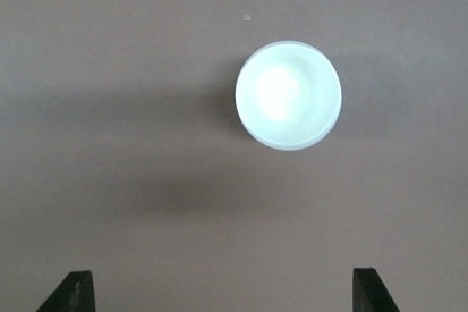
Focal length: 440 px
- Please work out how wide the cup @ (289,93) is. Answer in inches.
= 3.4
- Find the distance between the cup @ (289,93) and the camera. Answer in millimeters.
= 384
